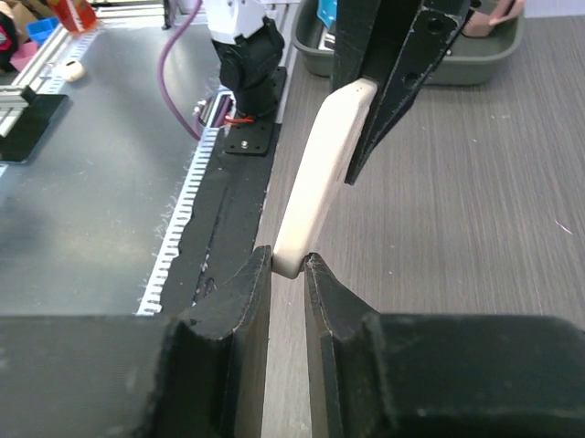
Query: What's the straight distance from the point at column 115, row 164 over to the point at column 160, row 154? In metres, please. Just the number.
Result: 0.075
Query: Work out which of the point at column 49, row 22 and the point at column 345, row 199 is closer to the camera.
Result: point at column 345, row 199
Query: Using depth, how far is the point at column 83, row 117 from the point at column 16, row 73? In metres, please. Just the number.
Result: 2.006
